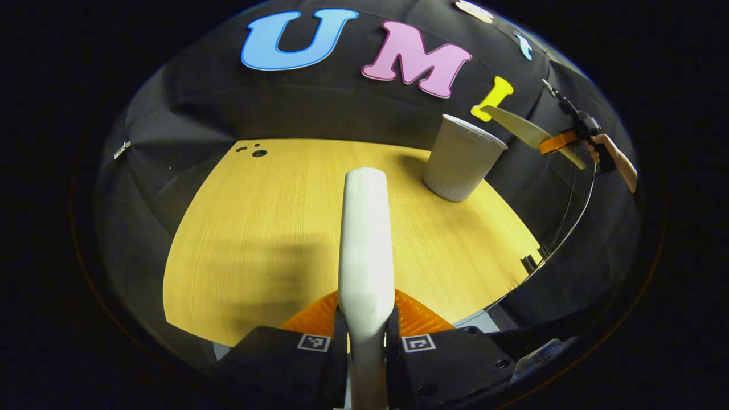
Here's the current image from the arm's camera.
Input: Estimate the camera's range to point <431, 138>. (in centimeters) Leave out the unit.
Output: 69.4
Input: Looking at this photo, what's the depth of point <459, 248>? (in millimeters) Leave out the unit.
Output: 374
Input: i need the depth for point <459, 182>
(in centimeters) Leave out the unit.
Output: 45.8
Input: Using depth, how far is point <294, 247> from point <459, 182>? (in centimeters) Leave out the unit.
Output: 45.4
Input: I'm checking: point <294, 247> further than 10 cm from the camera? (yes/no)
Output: Yes.
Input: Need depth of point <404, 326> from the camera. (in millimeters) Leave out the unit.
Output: 84
